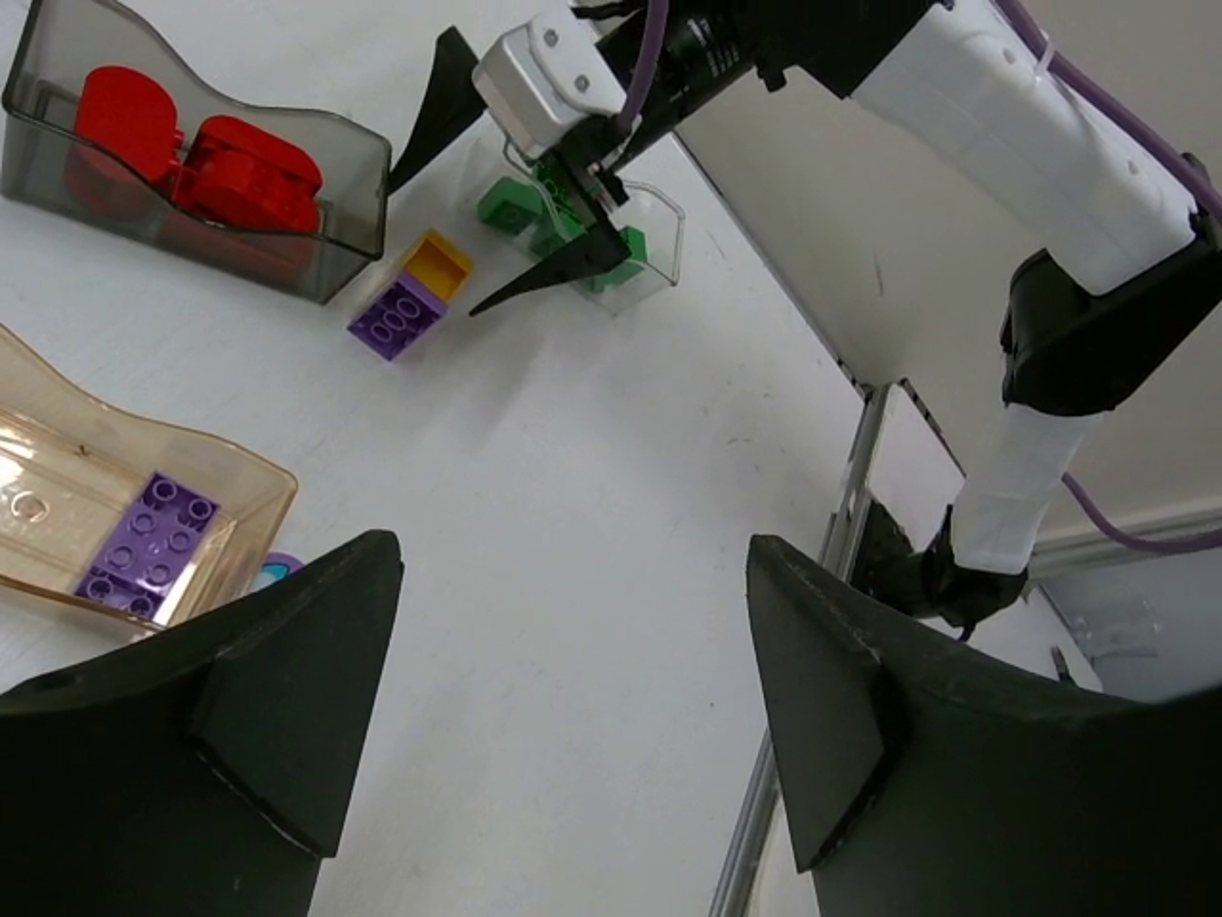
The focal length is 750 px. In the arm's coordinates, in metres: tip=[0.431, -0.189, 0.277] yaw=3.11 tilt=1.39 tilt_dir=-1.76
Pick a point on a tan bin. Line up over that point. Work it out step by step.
Tan bin: pixel (258, 493)
Where the gripper would land: (201, 696)
Error right in the image ~ -0.007 m (measured parallel to the ground, though from here the point appears right of the landing spot)
Error up in the image ~ 0.081 m
Image right, in the arm's axes = (cos(yaw), sin(yaw)) = (cos(3.11), sin(3.11)) = (-1.000, 0.032)
Image up, in the arm's axes = (-sin(yaw), cos(yaw)) = (-0.032, -1.000)
Move = error right * image right + error up * image up = -0.007 * (-1.000, 0.032) + 0.081 * (-0.032, -1.000) = (0.004, -0.081) m
Goal = tip + move = (0.431, -0.189) + (0.004, -0.081) = (0.435, -0.270) m
Distance to move = sqrt(0.004**2 + (-0.081)**2) = 0.081 m
Lined up to begin with (within 0.02 m)? 0.081 >= 0.02, so no
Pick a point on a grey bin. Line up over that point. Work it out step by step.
Grey bin: pixel (39, 96)
Where the gripper would land: (201, 696)
Error right in the image ~ -0.131 m
Error up in the image ~ 0.230 m
Image right, in the arm's axes = (cos(yaw), sin(yaw)) = (cos(3.11), sin(3.11)) = (-1.000, 0.032)
Image up, in the arm's axes = (-sin(yaw), cos(yaw)) = (-0.032, -1.000)
Move = error right * image right + error up * image up = -0.131 * (-1.000, 0.032) + 0.230 * (-0.032, -1.000) = (0.124, -0.234) m
Goal = tip + move = (0.431, -0.189) + (0.124, -0.234) = (0.555, -0.423) m
Distance to move = sqrt(0.124**2 + (-0.234)**2) = 0.265 m
Lined up to begin with (within 0.02 m)? 0.265 >= 0.02, so no
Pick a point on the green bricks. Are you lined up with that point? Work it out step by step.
Green bricks: pixel (512, 201)
Where the gripper would land: (201, 696)
Error right in the image ~ 0.114 m
Error up in the image ~ 0.334 m
Image right, in the arm's axes = (cos(yaw), sin(yaw)) = (cos(3.11), sin(3.11)) = (-1.000, 0.032)
Image up, in the arm's axes = (-sin(yaw), cos(yaw)) = (-0.032, -1.000)
Move = error right * image right + error up * image up = 0.114 * (-1.000, 0.032) + 0.334 * (-0.032, -1.000) = (-0.125, -0.330) m
Goal = tip + move = (0.431, -0.189) + (-0.125, -0.330) = (0.306, -0.519) m
Distance to move = sqrt((-0.125)**2 + (-0.330)**2) = 0.353 m
Lined up (within 0.02 m)? 0.353 >= 0.02, so no
